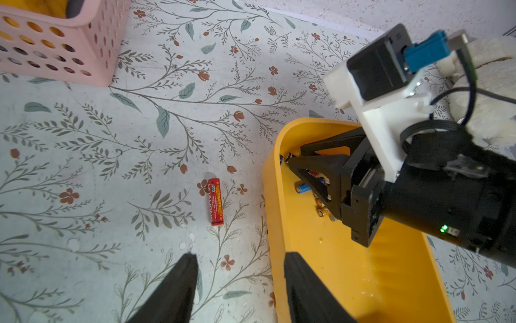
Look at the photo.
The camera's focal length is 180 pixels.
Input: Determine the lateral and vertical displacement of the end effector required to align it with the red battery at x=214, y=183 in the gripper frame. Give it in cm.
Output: 3.6 cm to the left; 2.6 cm down.
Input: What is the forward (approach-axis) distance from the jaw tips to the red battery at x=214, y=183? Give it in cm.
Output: 10.8 cm.
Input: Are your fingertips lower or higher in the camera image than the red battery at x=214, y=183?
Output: Lower.
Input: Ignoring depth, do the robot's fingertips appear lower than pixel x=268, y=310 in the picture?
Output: No.
